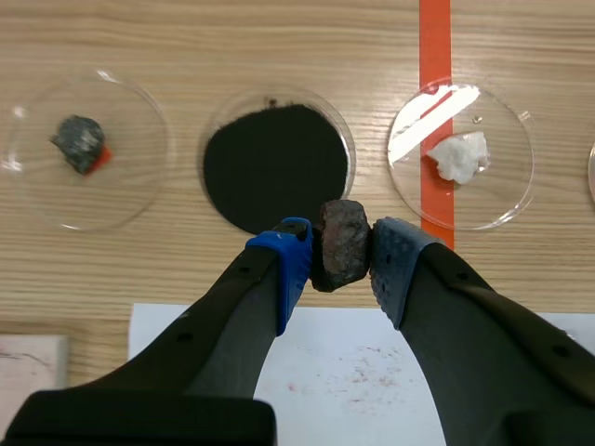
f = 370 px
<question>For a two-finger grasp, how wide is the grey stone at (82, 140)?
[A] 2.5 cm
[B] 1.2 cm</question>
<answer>A</answer>
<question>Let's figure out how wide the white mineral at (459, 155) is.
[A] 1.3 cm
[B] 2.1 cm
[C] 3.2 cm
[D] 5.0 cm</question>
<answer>C</answer>
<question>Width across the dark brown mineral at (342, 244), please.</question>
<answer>2.0 cm</answer>
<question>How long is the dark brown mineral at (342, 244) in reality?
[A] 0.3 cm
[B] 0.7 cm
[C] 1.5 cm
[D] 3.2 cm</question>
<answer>D</answer>
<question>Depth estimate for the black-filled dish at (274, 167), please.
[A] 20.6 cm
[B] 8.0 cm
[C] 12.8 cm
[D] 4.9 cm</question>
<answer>A</answer>
